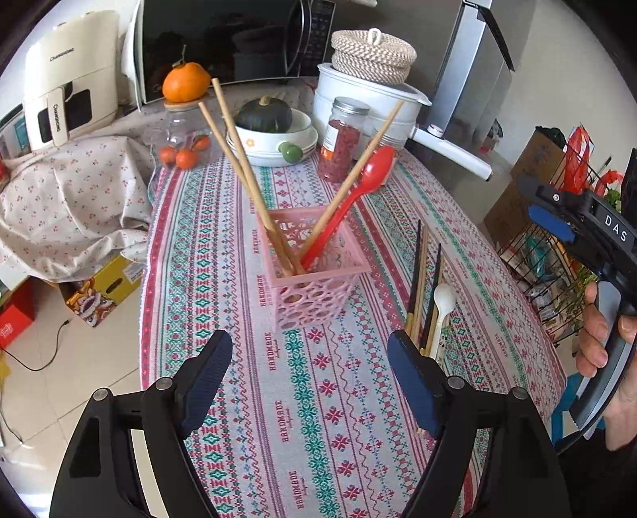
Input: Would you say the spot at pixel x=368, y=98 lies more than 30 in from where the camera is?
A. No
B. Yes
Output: A
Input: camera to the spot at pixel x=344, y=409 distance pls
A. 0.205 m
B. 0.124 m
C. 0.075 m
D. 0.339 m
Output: A
